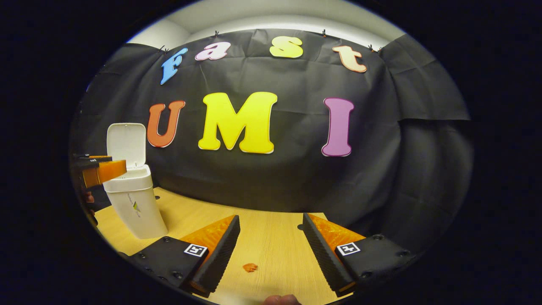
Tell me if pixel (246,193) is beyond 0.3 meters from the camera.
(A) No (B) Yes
B
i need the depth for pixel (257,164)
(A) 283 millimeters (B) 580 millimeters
B
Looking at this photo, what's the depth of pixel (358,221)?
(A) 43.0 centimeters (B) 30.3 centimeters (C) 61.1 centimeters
C
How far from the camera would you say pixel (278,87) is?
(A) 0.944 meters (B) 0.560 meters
B
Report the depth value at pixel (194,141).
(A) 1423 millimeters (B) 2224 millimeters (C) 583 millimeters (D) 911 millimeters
C
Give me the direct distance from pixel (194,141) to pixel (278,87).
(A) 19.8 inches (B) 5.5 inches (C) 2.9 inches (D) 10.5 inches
A
